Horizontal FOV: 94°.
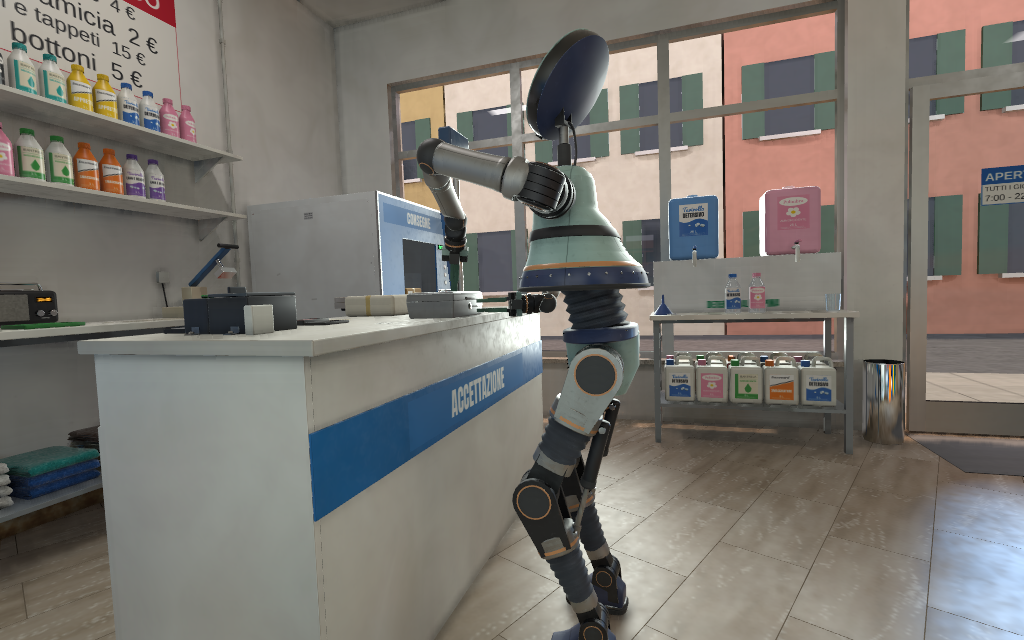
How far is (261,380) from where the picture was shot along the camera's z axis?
939mm

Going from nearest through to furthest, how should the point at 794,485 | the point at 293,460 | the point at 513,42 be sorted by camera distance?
the point at 293,460 < the point at 794,485 < the point at 513,42

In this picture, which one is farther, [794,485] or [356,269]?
[356,269]

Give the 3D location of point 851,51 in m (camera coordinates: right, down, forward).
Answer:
(2.116, -1.674, 3.015)

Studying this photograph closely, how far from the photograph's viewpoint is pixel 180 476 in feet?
3.365

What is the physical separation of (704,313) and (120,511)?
285.5cm

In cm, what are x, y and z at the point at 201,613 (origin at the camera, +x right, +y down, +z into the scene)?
(-66.3, 62.7, 103.3)

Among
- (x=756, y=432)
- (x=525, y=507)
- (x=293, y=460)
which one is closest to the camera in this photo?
(x=293, y=460)

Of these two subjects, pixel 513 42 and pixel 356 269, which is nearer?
pixel 356 269

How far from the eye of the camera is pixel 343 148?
4.215 meters

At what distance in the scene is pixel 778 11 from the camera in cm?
317.4

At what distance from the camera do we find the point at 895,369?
280.2 centimetres

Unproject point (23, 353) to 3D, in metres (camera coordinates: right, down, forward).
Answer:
(-2.168, 0.149, 2.146)

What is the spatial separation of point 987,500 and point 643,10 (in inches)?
134.18

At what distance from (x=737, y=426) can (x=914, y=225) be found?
1.649 m

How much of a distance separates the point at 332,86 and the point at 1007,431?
539.4 cm

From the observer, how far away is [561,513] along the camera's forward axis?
1.295 m

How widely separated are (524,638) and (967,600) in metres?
1.338

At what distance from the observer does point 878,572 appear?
1608 mm

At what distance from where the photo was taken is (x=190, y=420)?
100.6 cm

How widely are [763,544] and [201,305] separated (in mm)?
1998

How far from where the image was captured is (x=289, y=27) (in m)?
3.685

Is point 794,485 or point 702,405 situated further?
point 702,405
